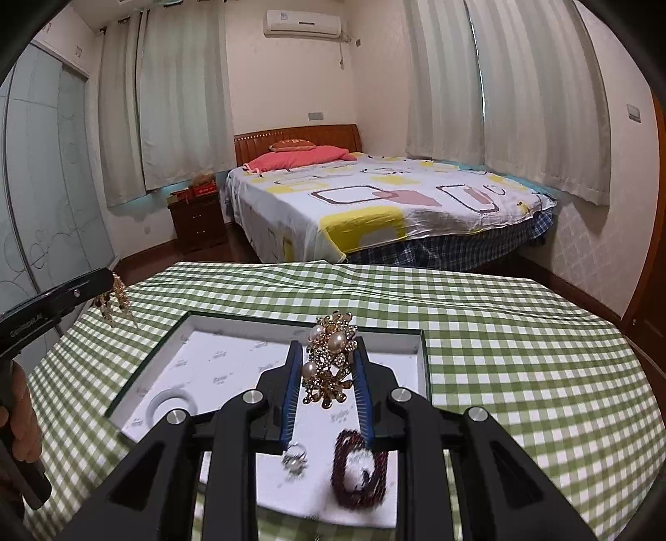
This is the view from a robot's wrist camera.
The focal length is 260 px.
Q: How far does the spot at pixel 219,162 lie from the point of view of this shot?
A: 2.03 metres.
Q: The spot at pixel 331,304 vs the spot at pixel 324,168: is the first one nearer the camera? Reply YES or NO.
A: YES.
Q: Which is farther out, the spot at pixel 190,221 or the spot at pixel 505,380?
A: The spot at pixel 190,221.
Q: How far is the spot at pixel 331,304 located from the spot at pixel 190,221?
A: 2.01 metres.
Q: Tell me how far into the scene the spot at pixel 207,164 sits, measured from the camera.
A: 2.00 metres.
